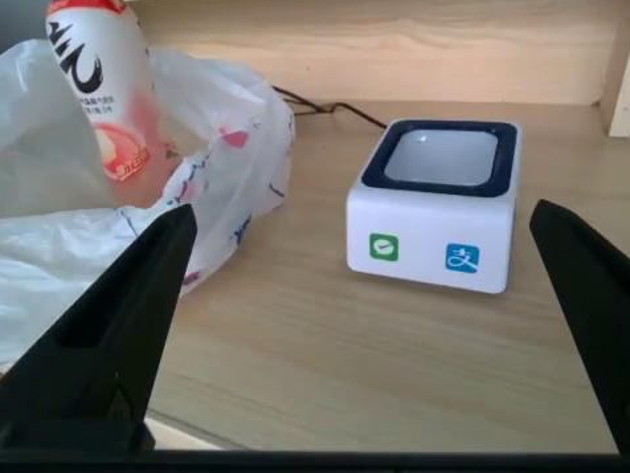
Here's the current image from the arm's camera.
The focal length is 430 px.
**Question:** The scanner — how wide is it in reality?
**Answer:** 9 centimeters

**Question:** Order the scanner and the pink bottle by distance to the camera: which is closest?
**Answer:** the scanner

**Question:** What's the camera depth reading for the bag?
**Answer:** 24 centimeters

